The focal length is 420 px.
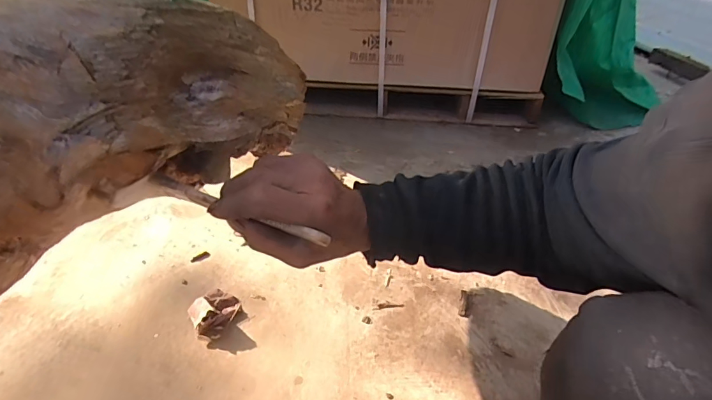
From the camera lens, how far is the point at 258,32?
15.28 inches

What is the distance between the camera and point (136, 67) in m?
0.283

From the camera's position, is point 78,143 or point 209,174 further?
point 209,174

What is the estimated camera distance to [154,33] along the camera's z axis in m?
0.284

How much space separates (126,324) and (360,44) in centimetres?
104.0

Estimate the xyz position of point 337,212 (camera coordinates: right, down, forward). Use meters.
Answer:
(-0.014, 0.009, 0.319)

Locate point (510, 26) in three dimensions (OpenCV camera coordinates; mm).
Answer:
(490, -553, 1338)

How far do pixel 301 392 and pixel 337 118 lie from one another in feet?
3.366

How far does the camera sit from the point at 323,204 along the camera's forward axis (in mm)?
309

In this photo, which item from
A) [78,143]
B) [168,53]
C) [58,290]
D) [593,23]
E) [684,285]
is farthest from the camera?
[593,23]

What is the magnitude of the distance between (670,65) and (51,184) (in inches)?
94.00

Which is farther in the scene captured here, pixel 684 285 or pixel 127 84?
pixel 127 84

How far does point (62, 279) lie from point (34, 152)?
724 millimetres

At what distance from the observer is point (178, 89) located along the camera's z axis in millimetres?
333

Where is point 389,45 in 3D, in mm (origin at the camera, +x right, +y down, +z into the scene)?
(109, -503, 1369)

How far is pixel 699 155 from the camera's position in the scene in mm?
205

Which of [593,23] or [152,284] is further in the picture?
[593,23]

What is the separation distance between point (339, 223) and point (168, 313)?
22.55 inches

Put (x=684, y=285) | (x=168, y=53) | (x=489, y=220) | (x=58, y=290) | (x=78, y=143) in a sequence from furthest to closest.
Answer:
(x=58, y=290) → (x=489, y=220) → (x=168, y=53) → (x=78, y=143) → (x=684, y=285)

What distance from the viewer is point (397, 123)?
148.7 cm

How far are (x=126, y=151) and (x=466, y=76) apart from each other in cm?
127.4

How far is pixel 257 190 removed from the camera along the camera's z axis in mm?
305

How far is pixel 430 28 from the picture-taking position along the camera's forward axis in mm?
1341
